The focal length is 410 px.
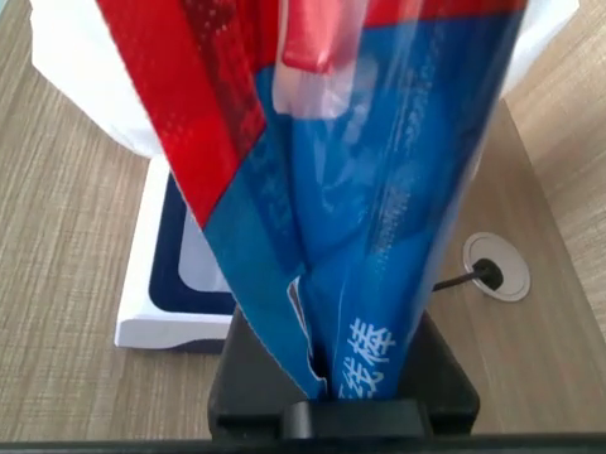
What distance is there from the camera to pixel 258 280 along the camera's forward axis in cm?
6.4

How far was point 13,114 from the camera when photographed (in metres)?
0.257

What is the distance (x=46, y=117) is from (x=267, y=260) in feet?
0.897

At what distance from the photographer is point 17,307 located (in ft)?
0.670

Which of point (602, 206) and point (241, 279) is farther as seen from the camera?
point (602, 206)

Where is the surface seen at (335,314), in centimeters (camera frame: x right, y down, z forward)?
(0.5, 1.4, 6.6)

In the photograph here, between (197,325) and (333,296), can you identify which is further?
(197,325)

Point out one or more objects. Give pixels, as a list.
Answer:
- red-and-blue packet (379, 189)

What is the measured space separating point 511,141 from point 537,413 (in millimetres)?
259

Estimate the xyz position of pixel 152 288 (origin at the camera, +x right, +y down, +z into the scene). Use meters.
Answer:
(-0.067, 0.027, 0.179)

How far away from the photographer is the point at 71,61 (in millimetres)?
251

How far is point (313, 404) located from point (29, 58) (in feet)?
1.078

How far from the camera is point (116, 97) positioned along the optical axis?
0.243 metres

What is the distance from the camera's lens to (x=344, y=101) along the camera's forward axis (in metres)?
0.051

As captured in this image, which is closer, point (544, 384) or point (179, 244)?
point (179, 244)

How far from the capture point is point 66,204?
240 millimetres

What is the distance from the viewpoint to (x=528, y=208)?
0.390 meters

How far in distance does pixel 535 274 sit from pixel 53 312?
351 millimetres
